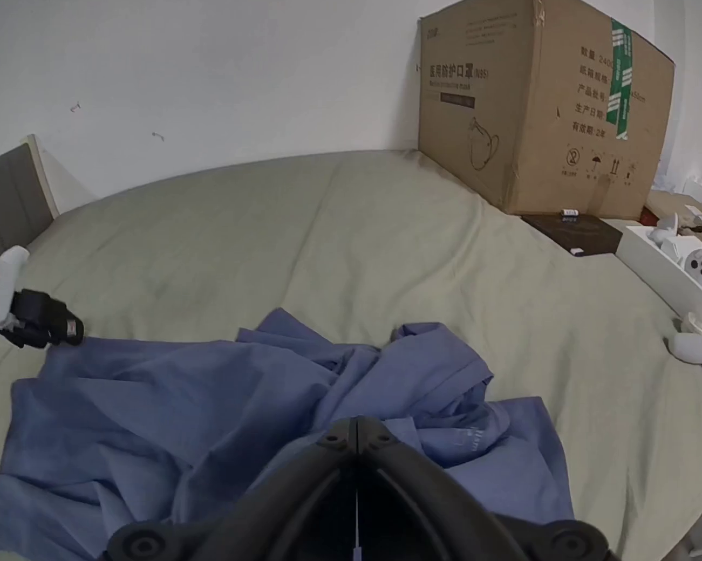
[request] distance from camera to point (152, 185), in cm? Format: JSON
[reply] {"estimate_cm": 89.2}
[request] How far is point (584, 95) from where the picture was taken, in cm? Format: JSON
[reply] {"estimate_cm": 42.0}
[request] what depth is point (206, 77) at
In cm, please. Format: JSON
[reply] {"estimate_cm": 78.8}
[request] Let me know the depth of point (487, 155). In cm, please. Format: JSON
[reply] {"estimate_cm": 60.8}
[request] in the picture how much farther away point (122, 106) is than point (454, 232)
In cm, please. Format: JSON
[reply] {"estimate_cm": 26.9}
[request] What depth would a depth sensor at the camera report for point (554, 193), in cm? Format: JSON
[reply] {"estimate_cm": 54.9}
